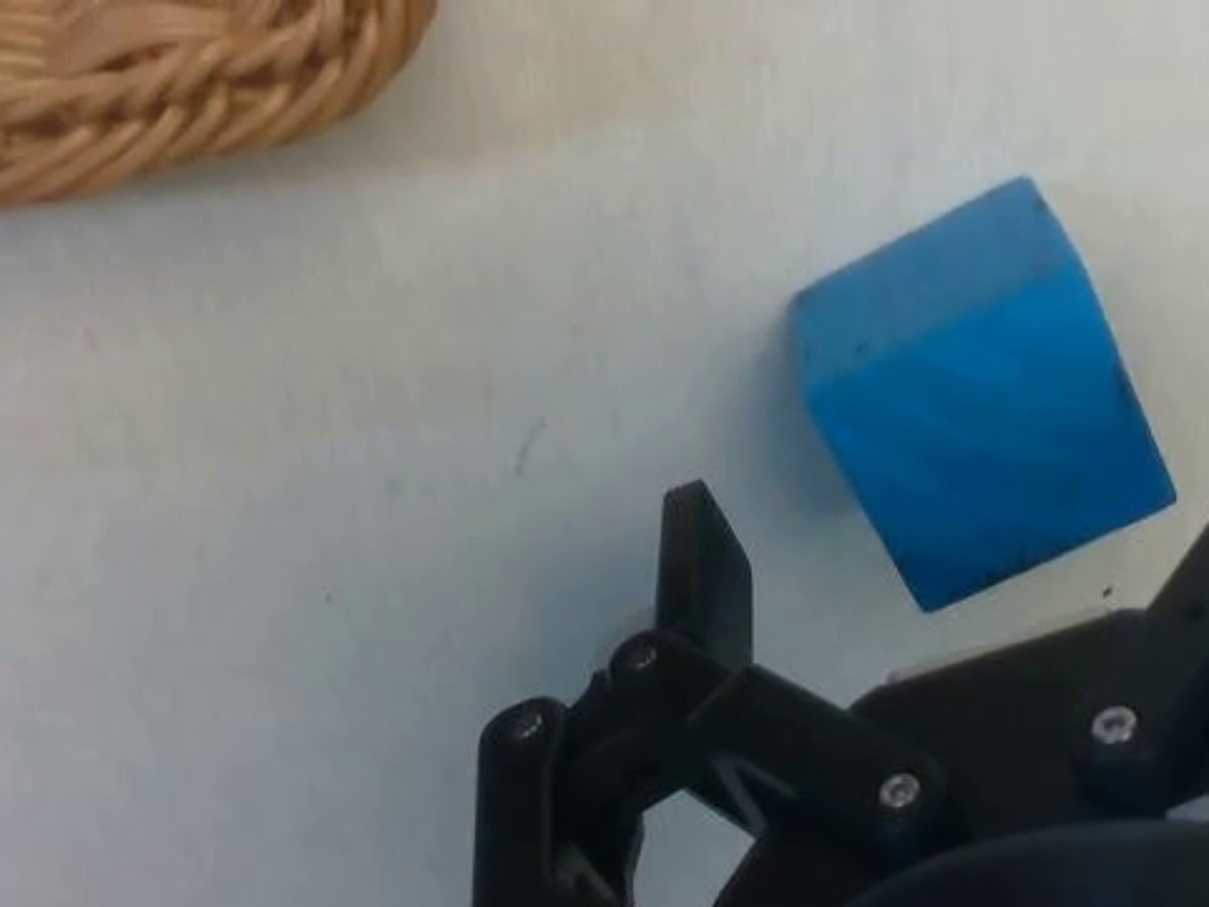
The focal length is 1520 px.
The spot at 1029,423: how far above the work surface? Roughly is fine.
52 mm
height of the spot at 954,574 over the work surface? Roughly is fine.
51 mm
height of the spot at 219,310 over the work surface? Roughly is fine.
0 mm
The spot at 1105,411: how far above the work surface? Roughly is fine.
53 mm
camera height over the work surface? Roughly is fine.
278 mm
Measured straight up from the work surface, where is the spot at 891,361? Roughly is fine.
50 mm
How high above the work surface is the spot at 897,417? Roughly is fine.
50 mm
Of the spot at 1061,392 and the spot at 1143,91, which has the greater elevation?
the spot at 1061,392
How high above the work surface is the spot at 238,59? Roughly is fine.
58 mm
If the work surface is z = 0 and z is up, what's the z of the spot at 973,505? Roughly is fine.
51 mm
